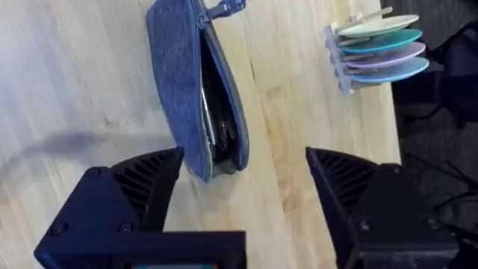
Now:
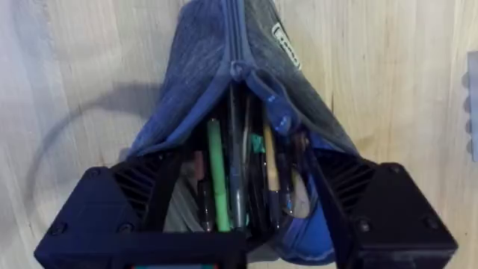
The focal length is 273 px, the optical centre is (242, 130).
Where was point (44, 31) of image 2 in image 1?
[54, 32]
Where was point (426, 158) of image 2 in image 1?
[315, 96]
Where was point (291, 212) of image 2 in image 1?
[239, 134]
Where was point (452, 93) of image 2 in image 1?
[321, 53]
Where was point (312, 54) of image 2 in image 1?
[233, 35]
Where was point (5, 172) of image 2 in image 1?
[35, 135]
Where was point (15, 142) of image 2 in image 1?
[40, 111]
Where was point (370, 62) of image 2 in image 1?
[268, 38]
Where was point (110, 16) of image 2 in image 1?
[98, 19]
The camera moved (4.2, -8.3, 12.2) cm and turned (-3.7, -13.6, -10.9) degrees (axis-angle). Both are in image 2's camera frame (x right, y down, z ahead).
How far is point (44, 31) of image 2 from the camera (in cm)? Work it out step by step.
In image 1: (54, 32)
Lens distortion: small
With the camera's turn undone = (54, 32) rotated by (3.7, 13.6, 10.9) degrees = (154, -1)
Parallax in x = 154 - 44 = 110 px
Pixels from centre = 154 - 242 = -88 px
Depth = (focal length * move right - pixels from centre * move ahead) / parallax = (273 * 4.2 - (-88) * 12.2) / 110 = (1146.6 - (-1073.6)) / 110 = 2220.2 / 110 = 20.2 cm
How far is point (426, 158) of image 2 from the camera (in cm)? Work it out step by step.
In image 1: (315, 96)
Lens distortion: small
With the camera's turn undone = (315, 96) rotated by (3.7, 13.6, 10.9) degrees = (399, 96)
Parallax in y = 96 - 158 = -62 px
Pixels from centre = 96 - 130 = -34 px
Depth = (focal length * move down - pixels from centre * move ahead) / parallax = (273 * (-8.3) - (-34) * 12.2) / (-62) = (-2265.9 - (-414.8)) / (-62) = -1851.1 / (-62) = 29.9 cm
